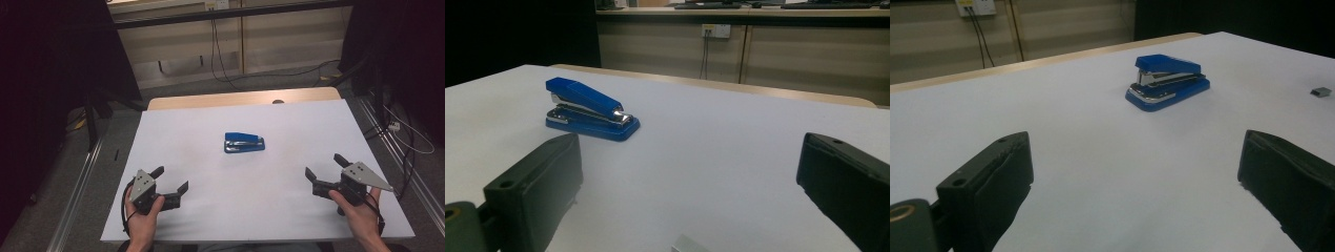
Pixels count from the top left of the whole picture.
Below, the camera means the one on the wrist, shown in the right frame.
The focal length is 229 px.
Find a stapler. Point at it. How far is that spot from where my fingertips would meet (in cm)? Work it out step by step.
Where the fingertips would meet: pixel (1132, 140), depth ≈ 11.4 cm
Stapler: pixel (1167, 82), depth ≈ 31.2 cm
Forward = object depth - fingertip depth = 31.2 - 11.4 = 19.8 cm
Right of the fingertips ≈ 6.6 cm
Down from the fingertips ≈ -6.7 cm
Total distance = sqrt(forward^2 + right^2 + down^2) = sqrt(19.8^2 + 6.6^2 + (-6.7)^2) = 21.9 cm
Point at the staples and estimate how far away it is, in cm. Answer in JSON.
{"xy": [1320, 91], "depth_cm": 33.8}
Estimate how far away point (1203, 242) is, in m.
0.161
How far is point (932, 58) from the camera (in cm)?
113.8
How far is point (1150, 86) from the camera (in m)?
0.300
